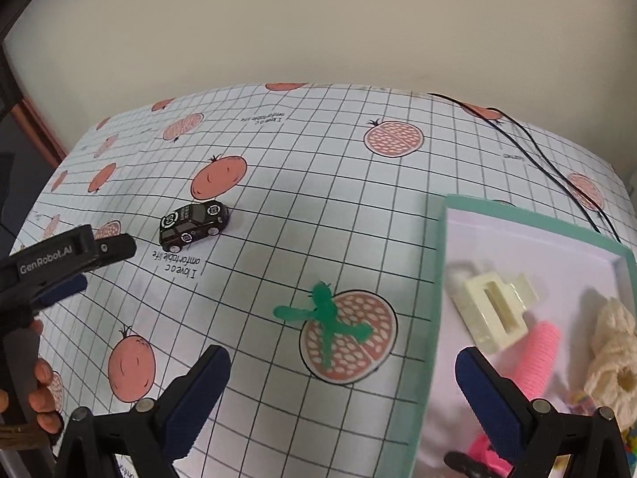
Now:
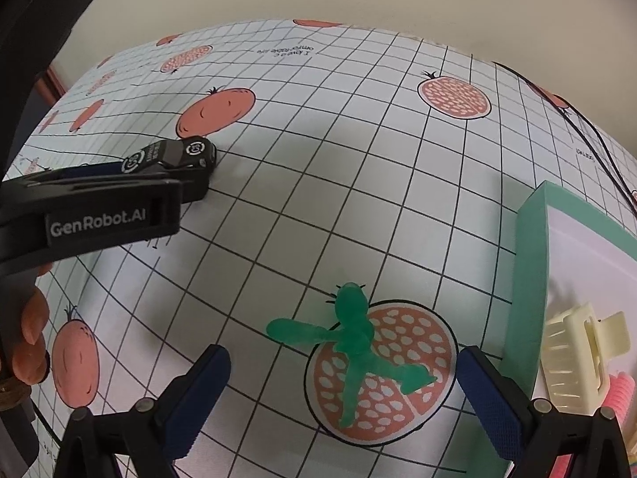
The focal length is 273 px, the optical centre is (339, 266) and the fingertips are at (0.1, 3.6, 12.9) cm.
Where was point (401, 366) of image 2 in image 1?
[357, 329]
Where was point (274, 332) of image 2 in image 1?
[278, 318]
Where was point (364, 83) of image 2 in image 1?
[324, 142]
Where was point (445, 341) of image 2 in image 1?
[386, 312]
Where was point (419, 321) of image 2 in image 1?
[367, 301]
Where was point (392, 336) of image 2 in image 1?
[351, 311]
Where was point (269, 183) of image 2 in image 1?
[265, 228]
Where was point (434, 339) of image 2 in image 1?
[378, 311]
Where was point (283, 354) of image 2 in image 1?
[285, 330]
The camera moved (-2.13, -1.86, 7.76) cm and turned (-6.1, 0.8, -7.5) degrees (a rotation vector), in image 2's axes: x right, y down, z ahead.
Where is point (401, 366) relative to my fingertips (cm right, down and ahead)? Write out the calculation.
Same point in image 1: (357, 329)
Lens distortion: small
Without the rotation = (357, 329) rotated by (6.1, -0.8, 7.5) degrees = (347, 301)
Parallax in y = 301 - 366 = -65 px
Pixels from centre = 301 - 266 = 35 px
Depth = (focal length · move down - pixels from centre · move ahead) / parallax = (273 · (-1.86) - 35 · 7.76) / (-65) = (-507.78 - 271.6) / (-65) = -779.38 / (-65) = 12.0 cm
Right of the camera ≈ 2.9 cm
Down from the camera ≈ 4.7 cm
From the fingertips = (right, down, depth) - fingertips = (2.9, 4.7, 12.0) - (0.1, 3.6, 12.9) = (2.8, 1.1, -0.9) cm
If I closed now, would that point be between the fingertips? maybe
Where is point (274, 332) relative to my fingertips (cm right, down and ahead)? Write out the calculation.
Same point in image 1: (278, 318)
Lens distortion: small
Without the rotation = (278, 318) rotated by (6.1, -0.8, 7.5) degrees = (270, 280)
Parallax in y = 280 - 332 = -52 px
Pixels from centre = 280 - 266 = 14 px
Depth = (focal length · move down - pixels from centre · move ahead) / parallax = (273 · (-1.86) - 14 · 7.76) / (-52) = (-507.78 - 108.64) / (-52) = -616.42 / (-52) = 11.9 cm
Right of the camera ≈ -3.0 cm
Down from the camera ≈ 3.0 cm
From the fingertips = (right, down, depth) - fingertips = (-3.0, 3.0, 11.9) - (0.1, 3.6, 12.9) = (-3.1, -0.6, -1.0) cm
If I closed now, would that point be between the fingertips? maybe
